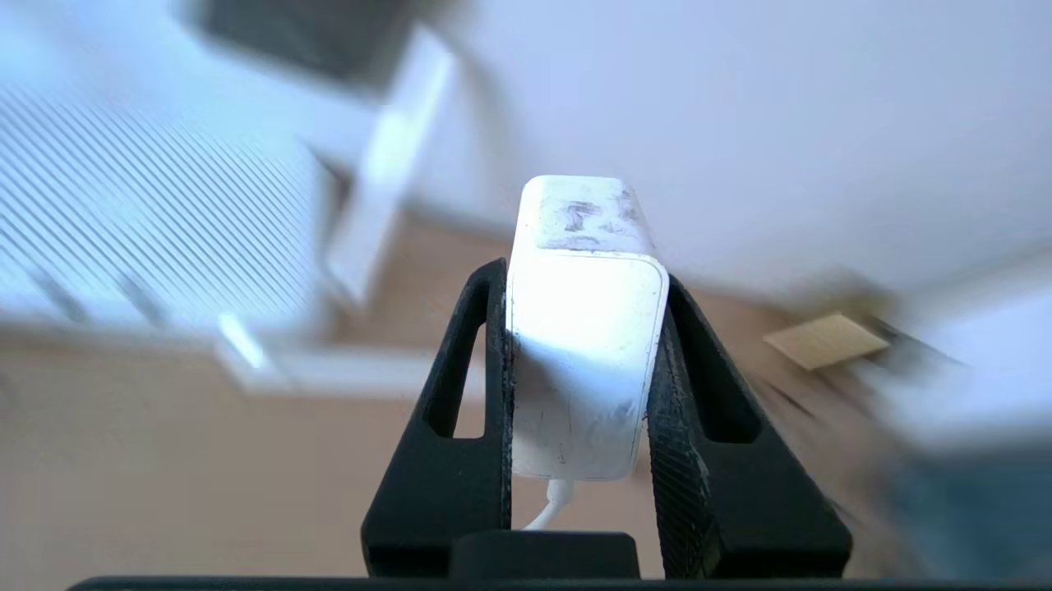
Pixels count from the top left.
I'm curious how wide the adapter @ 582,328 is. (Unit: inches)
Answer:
Somewhere near 1.1 inches.
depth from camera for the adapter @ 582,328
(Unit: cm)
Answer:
It's roughly 10.1 centimetres from the lens.
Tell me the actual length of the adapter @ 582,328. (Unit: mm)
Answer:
That's around 70 millimetres.
